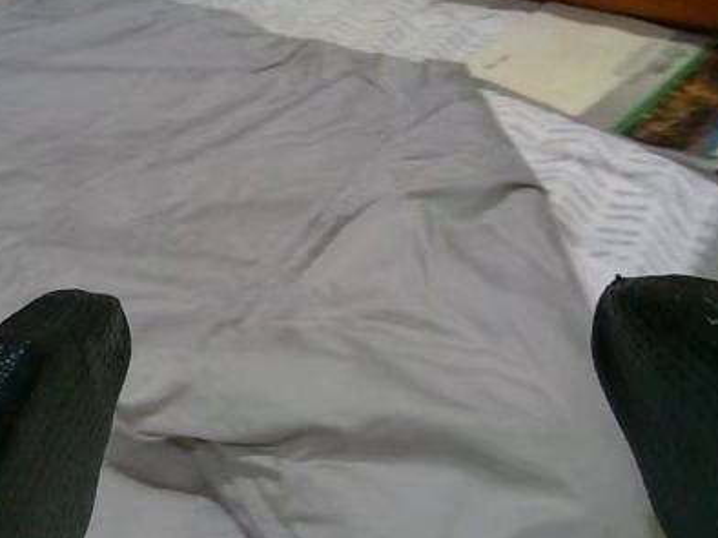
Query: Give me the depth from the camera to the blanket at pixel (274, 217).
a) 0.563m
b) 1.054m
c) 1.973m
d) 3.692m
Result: a
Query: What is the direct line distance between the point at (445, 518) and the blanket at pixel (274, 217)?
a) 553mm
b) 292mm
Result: b
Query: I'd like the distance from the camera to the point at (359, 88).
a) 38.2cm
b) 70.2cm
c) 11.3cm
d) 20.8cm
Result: b
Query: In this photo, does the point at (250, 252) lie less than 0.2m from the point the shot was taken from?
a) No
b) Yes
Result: a
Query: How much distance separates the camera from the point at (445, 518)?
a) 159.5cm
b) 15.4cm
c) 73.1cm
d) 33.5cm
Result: d
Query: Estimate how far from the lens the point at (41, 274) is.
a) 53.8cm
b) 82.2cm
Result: a
